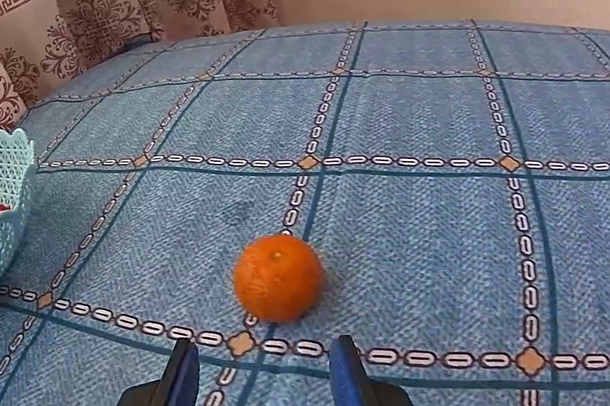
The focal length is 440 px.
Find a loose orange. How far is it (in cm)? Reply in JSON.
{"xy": [279, 277], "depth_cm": 17.9}
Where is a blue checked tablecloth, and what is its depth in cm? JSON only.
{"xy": [589, 111], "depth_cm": 24.4}
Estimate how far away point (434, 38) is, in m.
0.386
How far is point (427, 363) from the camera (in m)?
0.165
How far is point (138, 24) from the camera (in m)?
0.615
